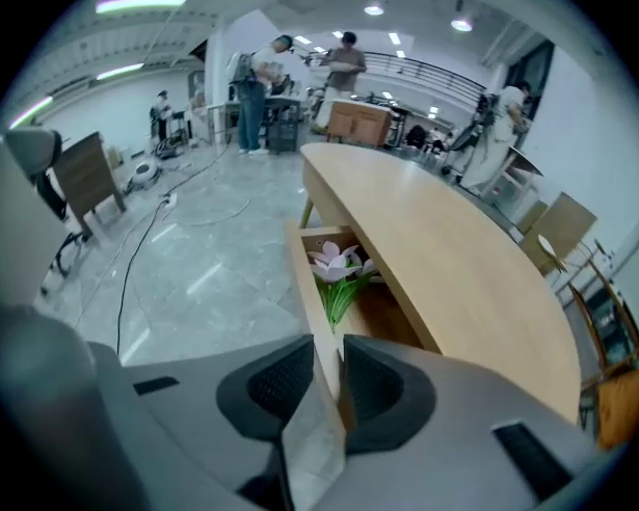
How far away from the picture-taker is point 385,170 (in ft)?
1.239

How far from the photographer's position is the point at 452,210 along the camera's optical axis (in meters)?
0.279

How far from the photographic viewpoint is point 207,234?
753mm

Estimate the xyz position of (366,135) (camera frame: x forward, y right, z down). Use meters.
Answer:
(1.294, 0.452, -1.190)

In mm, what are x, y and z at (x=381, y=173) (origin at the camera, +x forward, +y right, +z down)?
(344, 152, -201)

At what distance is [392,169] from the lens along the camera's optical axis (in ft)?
1.335

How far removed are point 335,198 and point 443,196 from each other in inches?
12.78

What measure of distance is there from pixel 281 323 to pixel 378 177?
1.730 ft

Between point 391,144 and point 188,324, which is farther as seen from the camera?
point 391,144

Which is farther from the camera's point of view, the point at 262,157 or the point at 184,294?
the point at 262,157

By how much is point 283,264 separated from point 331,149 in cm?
49.5

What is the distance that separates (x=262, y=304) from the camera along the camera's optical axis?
0.547 m

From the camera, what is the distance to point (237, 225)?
0.822 metres

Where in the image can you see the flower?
(338, 263)

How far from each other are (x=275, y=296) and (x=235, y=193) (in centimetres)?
92.5

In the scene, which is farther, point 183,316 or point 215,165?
point 215,165

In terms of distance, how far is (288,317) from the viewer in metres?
0.528

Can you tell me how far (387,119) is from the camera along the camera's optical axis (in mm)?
1175
